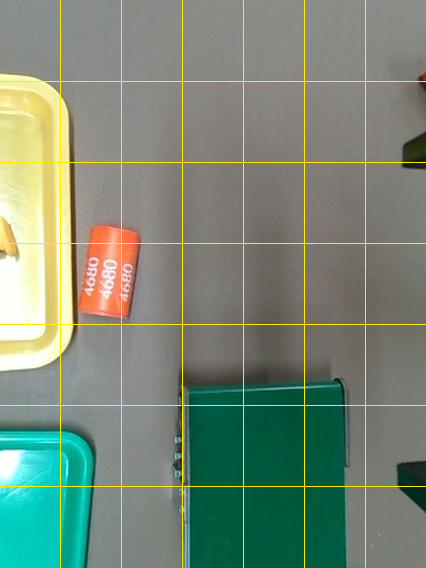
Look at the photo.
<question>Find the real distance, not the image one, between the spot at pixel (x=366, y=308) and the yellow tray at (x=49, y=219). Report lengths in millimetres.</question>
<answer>349 millimetres</answer>
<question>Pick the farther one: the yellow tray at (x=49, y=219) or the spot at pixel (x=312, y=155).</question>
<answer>The spot at pixel (x=312, y=155)</answer>
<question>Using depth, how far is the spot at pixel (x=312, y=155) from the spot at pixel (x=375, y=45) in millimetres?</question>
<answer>167 millimetres</answer>
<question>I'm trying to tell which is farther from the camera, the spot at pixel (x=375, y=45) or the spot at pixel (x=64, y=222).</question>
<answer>The spot at pixel (x=375, y=45)</answer>
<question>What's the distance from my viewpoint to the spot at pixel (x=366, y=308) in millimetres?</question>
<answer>558 millimetres</answer>
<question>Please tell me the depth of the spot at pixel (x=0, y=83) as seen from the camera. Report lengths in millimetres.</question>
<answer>454 millimetres</answer>
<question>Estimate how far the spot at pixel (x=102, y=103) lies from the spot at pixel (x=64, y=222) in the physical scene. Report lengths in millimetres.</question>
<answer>130 millimetres</answer>
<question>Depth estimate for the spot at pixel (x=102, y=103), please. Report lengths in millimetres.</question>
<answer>499 millimetres</answer>
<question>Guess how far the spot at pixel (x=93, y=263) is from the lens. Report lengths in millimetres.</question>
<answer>463 millimetres</answer>
